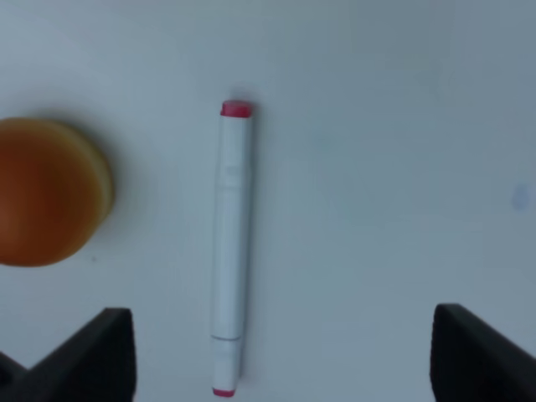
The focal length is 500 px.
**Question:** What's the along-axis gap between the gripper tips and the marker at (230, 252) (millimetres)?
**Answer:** 115 mm

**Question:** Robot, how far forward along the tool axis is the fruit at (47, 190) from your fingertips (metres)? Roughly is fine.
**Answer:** 0.09 m

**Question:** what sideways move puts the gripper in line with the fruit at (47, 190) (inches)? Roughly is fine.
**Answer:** Left by 4 in

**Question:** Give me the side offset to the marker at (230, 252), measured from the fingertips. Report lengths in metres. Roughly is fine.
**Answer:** Left by 0.02 m

